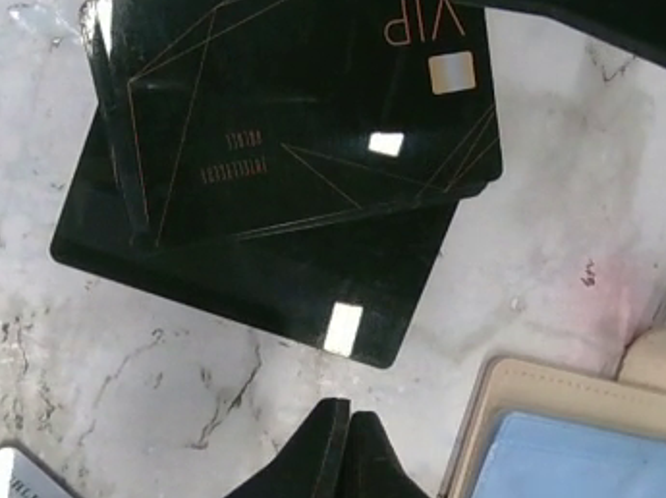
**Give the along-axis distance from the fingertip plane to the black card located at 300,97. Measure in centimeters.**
6.8

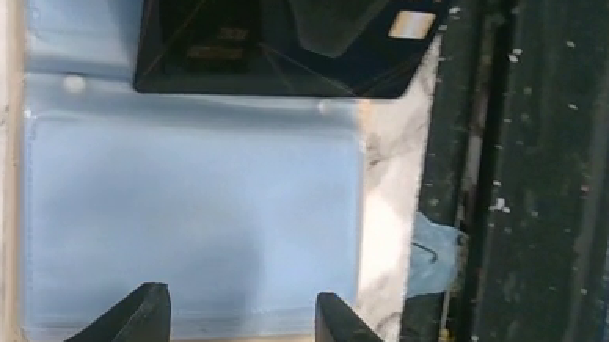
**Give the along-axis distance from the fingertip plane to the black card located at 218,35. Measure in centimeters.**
5.7

